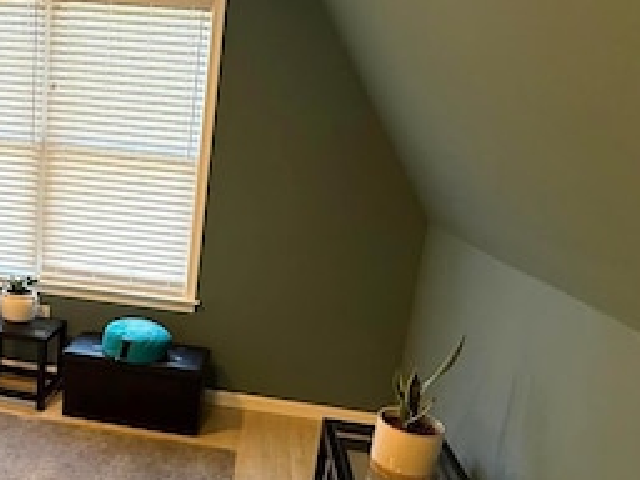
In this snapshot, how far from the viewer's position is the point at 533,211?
76.7 inches

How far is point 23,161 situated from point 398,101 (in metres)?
2.04

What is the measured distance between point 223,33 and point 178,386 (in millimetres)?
1778

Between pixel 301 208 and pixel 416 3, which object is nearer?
pixel 416 3

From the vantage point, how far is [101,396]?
320 centimetres

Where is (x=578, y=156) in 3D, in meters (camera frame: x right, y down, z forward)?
(0.48, -0.16, 1.50)

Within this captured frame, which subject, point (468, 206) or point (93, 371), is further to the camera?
point (93, 371)

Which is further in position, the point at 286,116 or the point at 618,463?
the point at 286,116

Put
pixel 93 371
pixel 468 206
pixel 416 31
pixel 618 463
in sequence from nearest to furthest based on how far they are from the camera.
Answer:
pixel 618 463 → pixel 416 31 → pixel 468 206 → pixel 93 371

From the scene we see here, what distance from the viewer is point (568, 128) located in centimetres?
147

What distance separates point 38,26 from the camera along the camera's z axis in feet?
11.1

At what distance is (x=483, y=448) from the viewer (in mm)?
2416

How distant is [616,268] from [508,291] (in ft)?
2.69

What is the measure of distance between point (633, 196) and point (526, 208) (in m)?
0.64

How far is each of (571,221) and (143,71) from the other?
243 centimetres

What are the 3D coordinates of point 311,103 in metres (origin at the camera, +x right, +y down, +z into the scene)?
(-0.08, -0.67, 3.51)

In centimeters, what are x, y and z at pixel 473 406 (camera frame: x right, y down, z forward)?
(52, 61, 259)

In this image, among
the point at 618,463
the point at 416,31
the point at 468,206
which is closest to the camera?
the point at 618,463

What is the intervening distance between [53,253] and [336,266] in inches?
61.7

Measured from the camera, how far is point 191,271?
3622 mm

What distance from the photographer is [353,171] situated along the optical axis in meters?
3.57

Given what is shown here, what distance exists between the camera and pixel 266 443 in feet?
10.9

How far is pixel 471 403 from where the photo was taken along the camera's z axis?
262 cm
